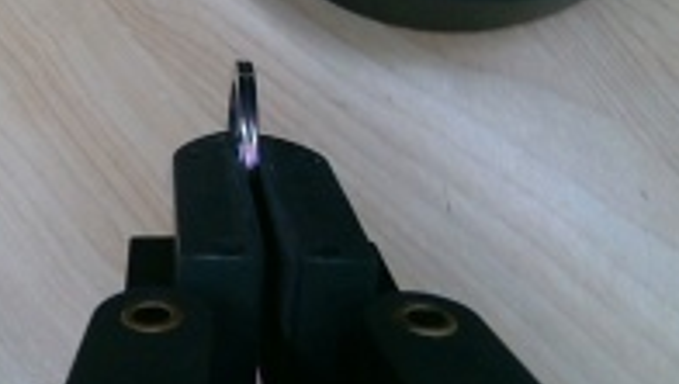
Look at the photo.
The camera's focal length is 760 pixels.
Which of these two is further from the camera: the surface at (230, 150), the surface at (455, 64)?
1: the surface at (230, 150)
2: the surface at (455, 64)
2
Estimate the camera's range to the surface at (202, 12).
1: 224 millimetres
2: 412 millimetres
1
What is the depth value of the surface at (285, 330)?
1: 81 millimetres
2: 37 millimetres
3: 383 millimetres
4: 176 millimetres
1
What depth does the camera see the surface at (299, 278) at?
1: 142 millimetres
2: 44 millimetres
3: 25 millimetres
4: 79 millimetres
4
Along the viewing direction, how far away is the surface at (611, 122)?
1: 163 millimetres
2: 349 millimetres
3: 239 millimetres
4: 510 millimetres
3
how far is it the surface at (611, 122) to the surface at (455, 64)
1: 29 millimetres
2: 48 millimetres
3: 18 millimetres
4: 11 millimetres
2
